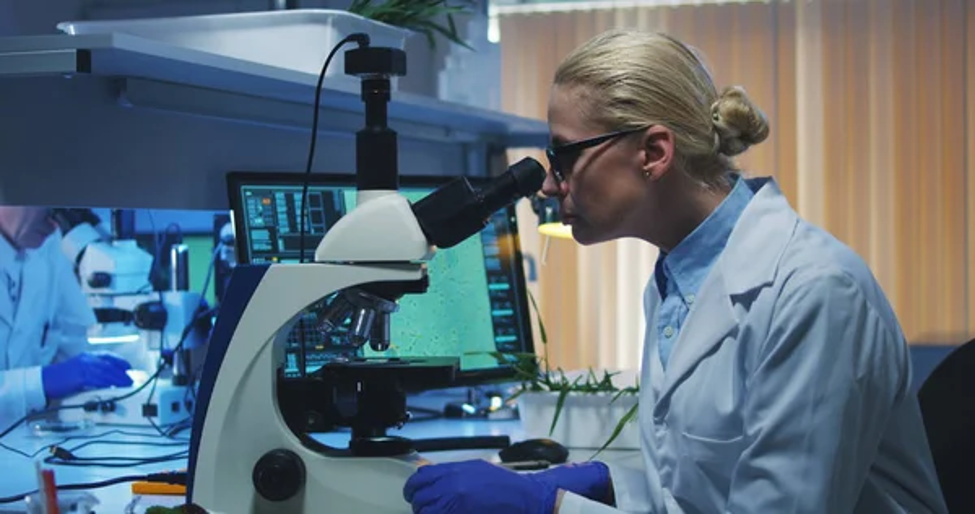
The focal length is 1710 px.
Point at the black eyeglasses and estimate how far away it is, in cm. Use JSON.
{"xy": [576, 148], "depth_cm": 216.3}
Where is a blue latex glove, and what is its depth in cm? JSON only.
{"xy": [83, 374], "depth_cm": 283.5}
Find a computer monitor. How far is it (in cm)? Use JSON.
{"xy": [423, 321], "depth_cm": 268.3}
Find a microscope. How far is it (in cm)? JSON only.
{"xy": [134, 319], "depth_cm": 287.9}
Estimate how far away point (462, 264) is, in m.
2.761
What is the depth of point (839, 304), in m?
1.963
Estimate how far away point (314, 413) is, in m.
1.955
